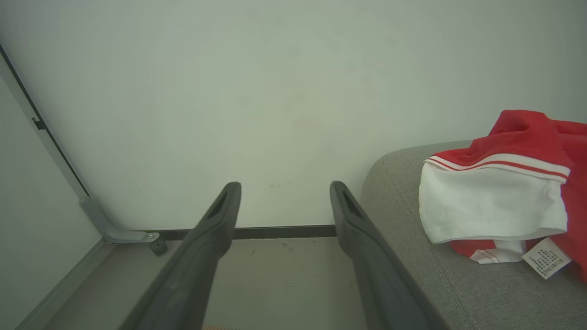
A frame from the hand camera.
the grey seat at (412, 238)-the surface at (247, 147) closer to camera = the grey seat at (412, 238)
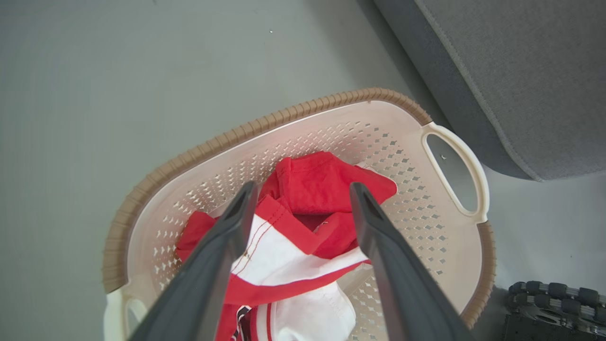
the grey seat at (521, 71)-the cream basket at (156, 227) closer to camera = the cream basket
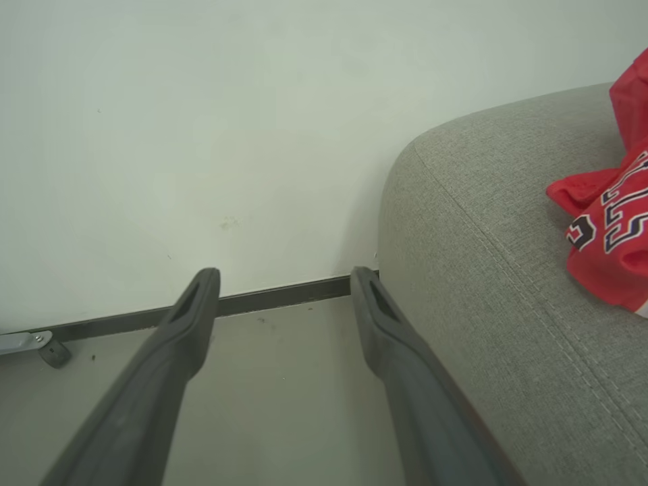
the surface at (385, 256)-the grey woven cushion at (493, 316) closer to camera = the grey woven cushion at (493, 316)
